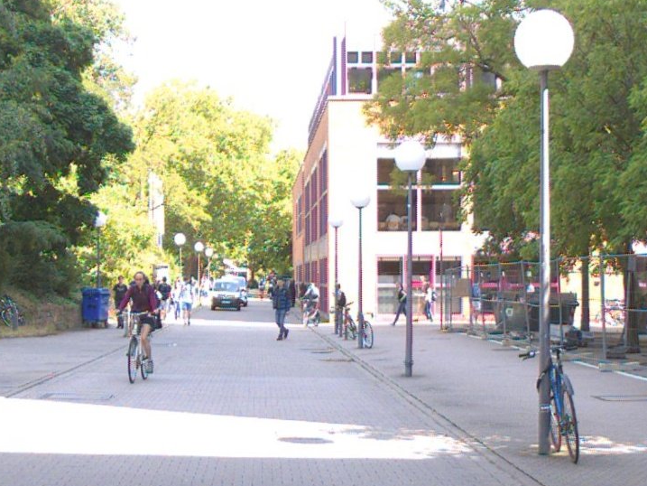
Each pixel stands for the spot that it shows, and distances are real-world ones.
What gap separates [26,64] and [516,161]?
17696 millimetres

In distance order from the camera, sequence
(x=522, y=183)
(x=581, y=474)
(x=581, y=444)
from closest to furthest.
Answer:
(x=581, y=474)
(x=581, y=444)
(x=522, y=183)

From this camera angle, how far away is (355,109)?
62700mm

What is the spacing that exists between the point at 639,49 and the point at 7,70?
2199 cm

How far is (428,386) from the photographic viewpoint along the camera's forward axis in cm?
2322

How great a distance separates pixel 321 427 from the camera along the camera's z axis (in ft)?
54.6

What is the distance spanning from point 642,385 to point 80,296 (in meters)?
33.5

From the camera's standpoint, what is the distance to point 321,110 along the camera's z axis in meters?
73.8

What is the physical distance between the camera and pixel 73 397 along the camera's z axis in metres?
20.1

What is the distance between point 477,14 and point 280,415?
2726 centimetres

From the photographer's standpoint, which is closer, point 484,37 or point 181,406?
point 181,406

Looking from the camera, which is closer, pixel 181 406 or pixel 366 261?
pixel 181 406

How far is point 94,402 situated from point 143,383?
4.12 metres

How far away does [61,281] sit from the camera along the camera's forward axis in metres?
49.1

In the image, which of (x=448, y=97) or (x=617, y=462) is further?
(x=448, y=97)

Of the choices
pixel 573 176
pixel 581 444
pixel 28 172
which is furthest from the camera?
pixel 28 172

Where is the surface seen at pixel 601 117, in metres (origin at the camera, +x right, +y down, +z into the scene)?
(5.52, -2.36, 29.20)

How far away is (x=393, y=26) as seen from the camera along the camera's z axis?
5117 cm

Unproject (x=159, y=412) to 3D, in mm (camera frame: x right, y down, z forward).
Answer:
(-2076, 2038, 18347)

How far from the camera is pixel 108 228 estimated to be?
199 ft

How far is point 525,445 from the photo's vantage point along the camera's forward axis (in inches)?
576

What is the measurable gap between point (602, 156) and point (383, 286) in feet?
114

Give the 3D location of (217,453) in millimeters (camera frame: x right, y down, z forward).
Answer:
(-1012, 1907, 13764)
